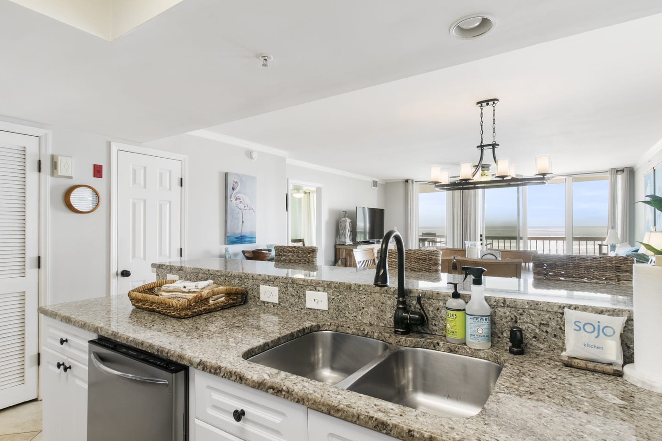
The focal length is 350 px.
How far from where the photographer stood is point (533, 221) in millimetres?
7796

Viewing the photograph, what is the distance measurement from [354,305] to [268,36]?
1213 mm

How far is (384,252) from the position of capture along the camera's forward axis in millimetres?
1319

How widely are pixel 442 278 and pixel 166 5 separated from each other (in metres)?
1.65

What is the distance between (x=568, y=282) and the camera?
1.51 m

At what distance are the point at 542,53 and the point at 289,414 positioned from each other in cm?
262

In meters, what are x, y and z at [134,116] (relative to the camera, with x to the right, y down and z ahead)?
(-1.43, -0.76, 2.65)

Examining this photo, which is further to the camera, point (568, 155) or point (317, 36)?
point (568, 155)

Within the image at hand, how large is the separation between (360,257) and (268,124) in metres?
3.19

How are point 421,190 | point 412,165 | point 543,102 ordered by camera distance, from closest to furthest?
point 543,102 < point 412,165 < point 421,190

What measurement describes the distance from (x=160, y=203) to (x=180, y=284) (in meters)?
2.12

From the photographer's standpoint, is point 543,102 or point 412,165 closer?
point 543,102

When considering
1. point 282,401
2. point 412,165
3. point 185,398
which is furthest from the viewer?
point 412,165

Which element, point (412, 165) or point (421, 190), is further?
point (421, 190)

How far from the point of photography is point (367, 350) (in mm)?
1303

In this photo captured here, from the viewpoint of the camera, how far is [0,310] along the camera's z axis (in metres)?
2.71

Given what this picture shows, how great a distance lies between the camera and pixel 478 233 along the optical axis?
27.0ft

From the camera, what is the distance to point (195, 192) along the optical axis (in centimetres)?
401

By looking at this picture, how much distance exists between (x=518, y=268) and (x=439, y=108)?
5.48 feet

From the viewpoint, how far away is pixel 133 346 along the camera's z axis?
4.41 feet

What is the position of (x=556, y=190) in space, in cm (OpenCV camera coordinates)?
(501, -67, 759)

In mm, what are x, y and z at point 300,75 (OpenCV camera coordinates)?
(-162, -790, 1943)

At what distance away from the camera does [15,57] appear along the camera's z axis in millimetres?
1768
